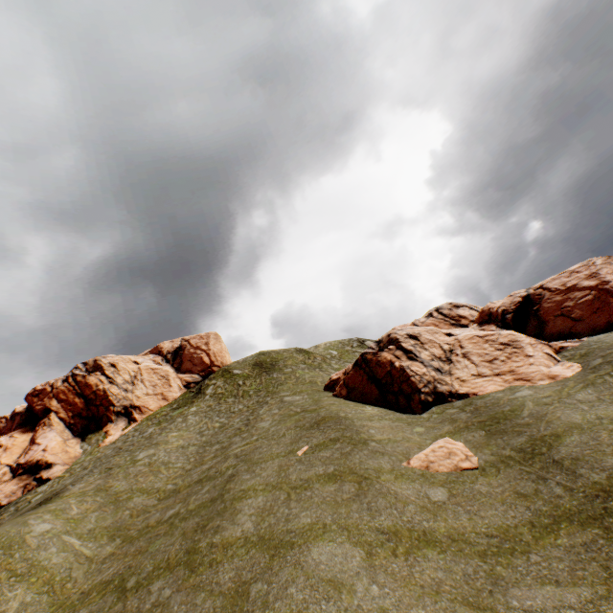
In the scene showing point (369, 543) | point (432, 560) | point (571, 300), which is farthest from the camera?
point (571, 300)

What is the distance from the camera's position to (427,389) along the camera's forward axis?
67.6 ft

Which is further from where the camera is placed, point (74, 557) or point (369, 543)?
point (74, 557)

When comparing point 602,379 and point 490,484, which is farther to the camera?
point 602,379

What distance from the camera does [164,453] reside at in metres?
24.7

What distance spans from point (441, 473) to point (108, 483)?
2139 centimetres

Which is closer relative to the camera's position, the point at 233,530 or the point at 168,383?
the point at 233,530

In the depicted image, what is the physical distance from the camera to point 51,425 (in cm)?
3575

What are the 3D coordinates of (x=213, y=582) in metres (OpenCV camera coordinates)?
(-2.95, 8.74, 9.70)

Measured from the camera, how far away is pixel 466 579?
804 cm

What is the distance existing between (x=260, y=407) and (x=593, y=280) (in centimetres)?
2889

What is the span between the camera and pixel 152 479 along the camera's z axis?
20.7m

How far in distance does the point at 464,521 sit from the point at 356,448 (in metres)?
6.20

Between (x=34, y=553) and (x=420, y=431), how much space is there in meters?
19.3

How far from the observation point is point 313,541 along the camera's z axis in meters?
9.91

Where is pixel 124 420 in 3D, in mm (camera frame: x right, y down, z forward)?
(-22892, 14436, 38656)

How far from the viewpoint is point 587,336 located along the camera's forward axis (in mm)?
19828

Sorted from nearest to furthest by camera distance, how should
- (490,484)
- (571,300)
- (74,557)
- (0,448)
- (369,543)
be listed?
1. (369,543)
2. (490,484)
3. (74,557)
4. (571,300)
5. (0,448)

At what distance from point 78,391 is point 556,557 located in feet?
156

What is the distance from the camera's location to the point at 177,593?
9.78 m

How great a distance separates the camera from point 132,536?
49.2ft

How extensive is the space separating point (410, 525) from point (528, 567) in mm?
3221

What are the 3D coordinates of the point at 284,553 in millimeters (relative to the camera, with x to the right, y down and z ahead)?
(-689, 7890, 9805)
